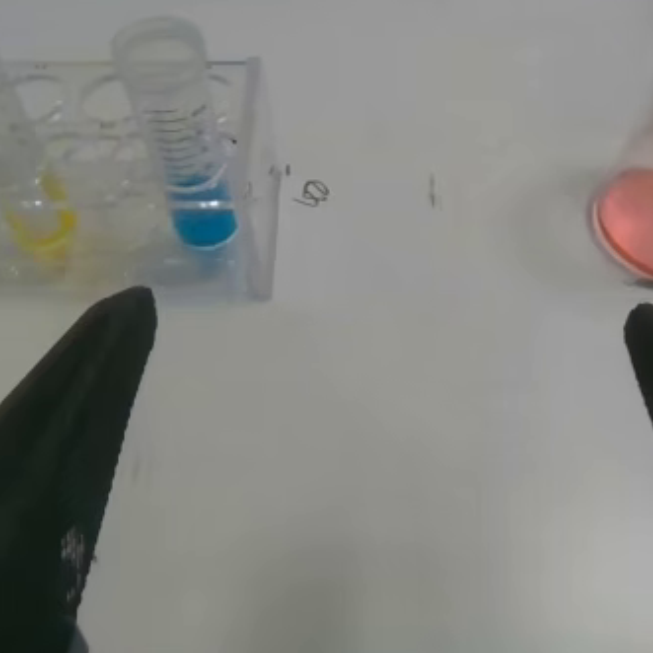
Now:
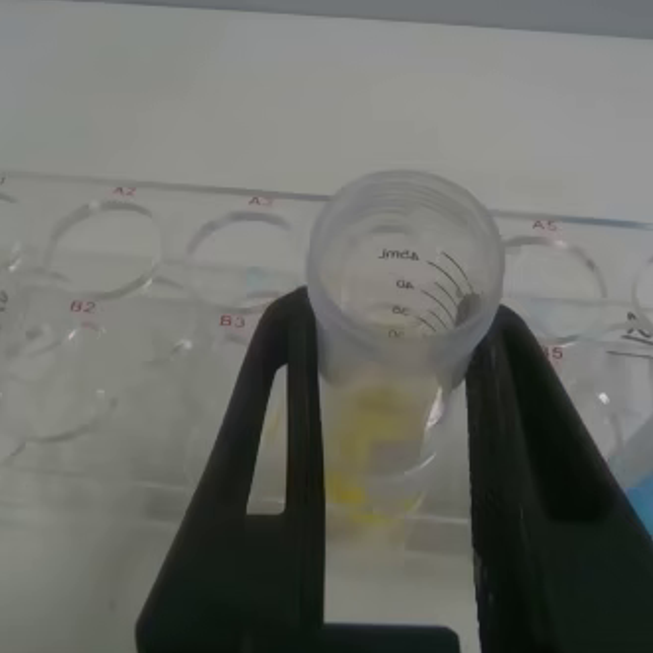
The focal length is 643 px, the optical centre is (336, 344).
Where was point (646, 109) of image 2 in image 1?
[296, 22]
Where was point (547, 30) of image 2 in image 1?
out of view
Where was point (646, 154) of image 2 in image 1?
[289, 52]
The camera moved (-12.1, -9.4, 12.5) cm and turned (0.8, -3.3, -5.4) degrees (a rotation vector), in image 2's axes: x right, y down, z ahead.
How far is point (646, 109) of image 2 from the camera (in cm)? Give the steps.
Same point in image 1: (296, 22)
Lens distortion: small
Corrected for the turn = (296, 22) rotated by (-0.8, 3.3, 5.4) degrees = (363, 33)
Parallax in x = 363 − 646 = -283 px
Pixels from centre = 363 − 336 = 27 px
Depth = (focal length × move right − pixels from centre × move ahead) ÷ parallax = (643 × (-12.1) − 27 × 12.5) ÷ (-283) = (-7780.3 − 337.5) ÷ (-283) = -8117.8 ÷ (-283) = 28.7 cm
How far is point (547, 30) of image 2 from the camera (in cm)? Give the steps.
Same point in image 1: out of view, so can't triangulate
Depth by eye ≈ 31.0 cm
